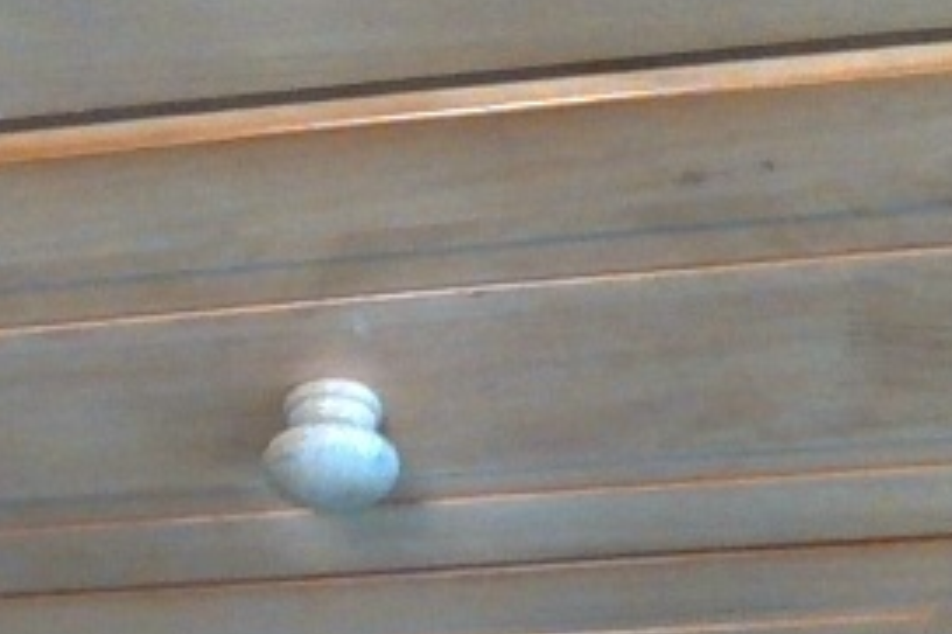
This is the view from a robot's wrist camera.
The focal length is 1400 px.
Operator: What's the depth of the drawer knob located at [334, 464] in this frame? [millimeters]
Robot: 255 mm
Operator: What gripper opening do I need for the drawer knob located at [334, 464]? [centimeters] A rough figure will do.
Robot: 2 cm
